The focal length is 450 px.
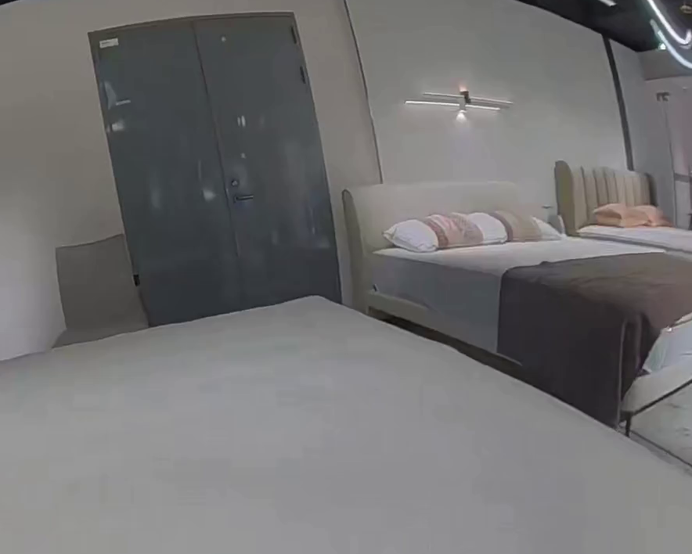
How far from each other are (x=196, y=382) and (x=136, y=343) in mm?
442

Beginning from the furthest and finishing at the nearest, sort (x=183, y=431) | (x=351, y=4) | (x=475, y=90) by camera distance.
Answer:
(x=475, y=90) > (x=351, y=4) > (x=183, y=431)

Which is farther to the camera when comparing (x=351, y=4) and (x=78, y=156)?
(x=351, y=4)

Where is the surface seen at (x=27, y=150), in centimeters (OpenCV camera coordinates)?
(-192.6, -93.8, 230.2)

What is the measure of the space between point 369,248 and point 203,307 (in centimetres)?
120.1

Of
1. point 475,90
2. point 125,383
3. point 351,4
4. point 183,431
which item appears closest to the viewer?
point 183,431

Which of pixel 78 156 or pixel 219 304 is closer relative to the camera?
pixel 78 156

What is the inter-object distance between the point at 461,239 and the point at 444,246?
170 millimetres

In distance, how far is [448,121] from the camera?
11.731ft

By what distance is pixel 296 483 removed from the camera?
0.457 metres

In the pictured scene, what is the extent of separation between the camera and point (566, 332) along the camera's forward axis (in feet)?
5.180

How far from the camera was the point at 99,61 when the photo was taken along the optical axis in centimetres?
247.4

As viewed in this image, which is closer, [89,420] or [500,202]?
[89,420]

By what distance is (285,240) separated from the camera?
10.196 ft

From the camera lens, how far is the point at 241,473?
477 millimetres

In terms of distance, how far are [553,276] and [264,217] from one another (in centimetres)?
193.8

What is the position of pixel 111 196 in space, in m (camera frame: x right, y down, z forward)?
(-1.443, -0.579, 2.569)

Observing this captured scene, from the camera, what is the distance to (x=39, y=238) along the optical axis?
7.771ft

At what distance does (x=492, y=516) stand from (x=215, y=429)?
39.4cm

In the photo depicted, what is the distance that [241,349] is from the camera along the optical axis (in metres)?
0.988

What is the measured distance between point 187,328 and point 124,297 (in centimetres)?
89.0

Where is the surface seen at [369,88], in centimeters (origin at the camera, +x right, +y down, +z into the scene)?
(25.8, -141.2, 328.1)

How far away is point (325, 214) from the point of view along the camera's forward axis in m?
3.216
